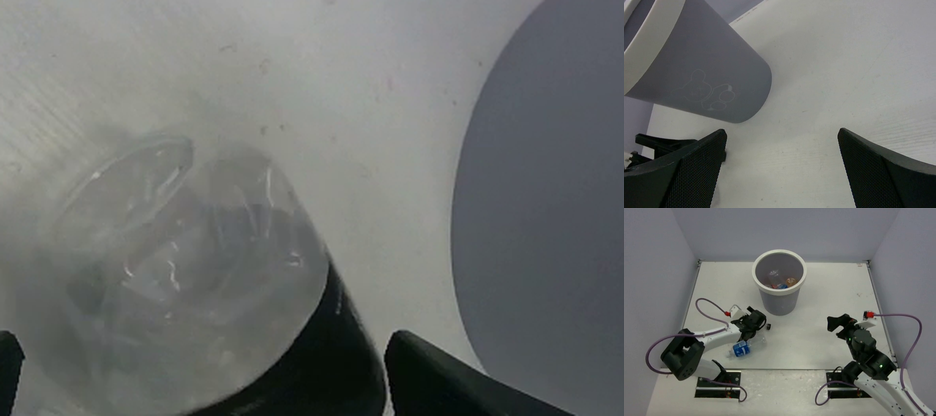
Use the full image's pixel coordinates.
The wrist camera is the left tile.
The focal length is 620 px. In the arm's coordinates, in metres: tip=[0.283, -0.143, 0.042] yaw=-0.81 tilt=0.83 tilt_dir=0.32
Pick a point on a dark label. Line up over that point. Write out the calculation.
Dark label: pixel (323, 388)
Where the gripper would land: (194, 380)
Offset right in the image ≈ 0.017 m
Offset up in the image ≈ 0.003 m
Image right, in the arm's axes = (cos(yaw), sin(yaw)) = (cos(-0.81), sin(-0.81)) = (0.689, -0.724)
Image up, in the arm's axes = (-sin(yaw), cos(yaw)) = (0.724, 0.689)
Move = offset right × image right + offset up × image up = 0.017 × (0.689, -0.724) + 0.003 × (0.724, 0.689) = (0.014, -0.010) m
Target = tip + move = (0.283, -0.143) + (0.014, -0.010) = (0.297, -0.153) m
Distance to move = √(0.014² + (-0.010)²) = 0.017 m
Lined up to begin with (within 0.02 m)? 0.017 < 0.02, so yes
